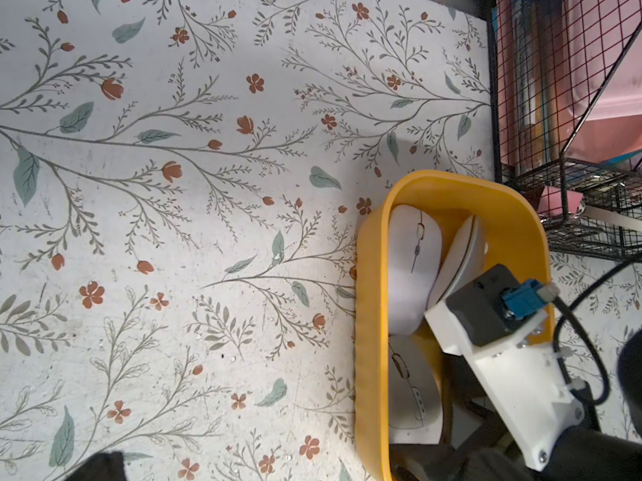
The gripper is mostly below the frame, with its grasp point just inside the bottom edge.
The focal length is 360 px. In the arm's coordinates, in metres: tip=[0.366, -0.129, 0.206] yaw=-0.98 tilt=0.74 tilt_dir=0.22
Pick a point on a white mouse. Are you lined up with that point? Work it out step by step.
White mouse: pixel (415, 235)
Going straight down, the gripper lands at: (211, 391)
Error right in the picture ~ 0.156 m
Error up in the picture ~ 0.114 m
Picture right, in the arm's axes = (cos(yaw), sin(yaw)) = (cos(-0.98), sin(-0.98)) = (0.557, -0.830)
Picture up, in the arm's axes = (-sin(yaw), cos(yaw)) = (0.830, 0.557)
Move = error right * picture right + error up * picture up = 0.156 * (0.557, -0.830) + 0.114 * (0.830, 0.557) = (0.182, -0.066) m
Target = tip + move = (0.366, -0.129) + (0.182, -0.066) = (0.548, -0.195) m
Distance to move = sqrt(0.182**2 + (-0.066)**2) = 0.194 m
Lined up (within 0.02 m)? 0.194 >= 0.02, so no
